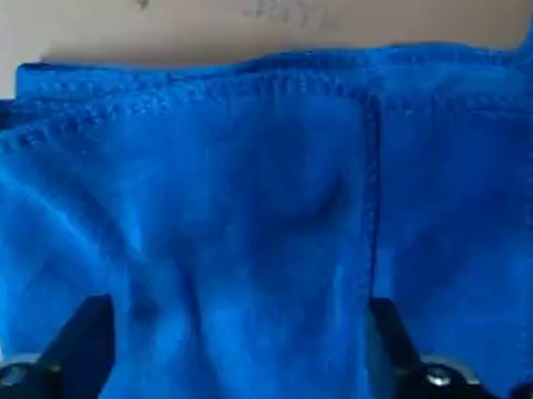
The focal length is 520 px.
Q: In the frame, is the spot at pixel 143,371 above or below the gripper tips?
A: below
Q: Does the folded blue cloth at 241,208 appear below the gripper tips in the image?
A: no
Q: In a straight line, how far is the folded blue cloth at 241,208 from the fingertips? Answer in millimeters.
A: 34
